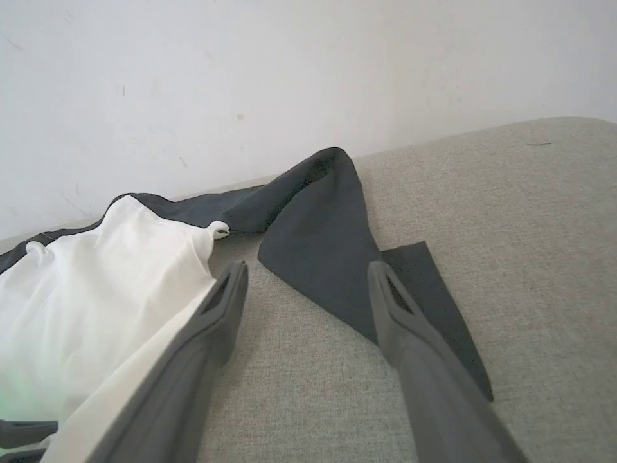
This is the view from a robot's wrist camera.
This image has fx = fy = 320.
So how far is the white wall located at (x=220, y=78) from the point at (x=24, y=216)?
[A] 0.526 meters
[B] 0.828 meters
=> [A]
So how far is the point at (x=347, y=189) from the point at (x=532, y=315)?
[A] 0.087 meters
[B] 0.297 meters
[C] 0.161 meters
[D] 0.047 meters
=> [C]
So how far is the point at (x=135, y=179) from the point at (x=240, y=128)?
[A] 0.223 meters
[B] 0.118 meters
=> [A]
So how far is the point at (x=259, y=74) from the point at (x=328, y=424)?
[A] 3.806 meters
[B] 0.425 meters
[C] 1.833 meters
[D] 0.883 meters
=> [B]
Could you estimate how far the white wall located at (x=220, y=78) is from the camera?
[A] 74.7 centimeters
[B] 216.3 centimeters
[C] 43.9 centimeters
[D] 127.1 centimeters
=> [C]
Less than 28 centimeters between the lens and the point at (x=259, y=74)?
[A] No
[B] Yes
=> [A]
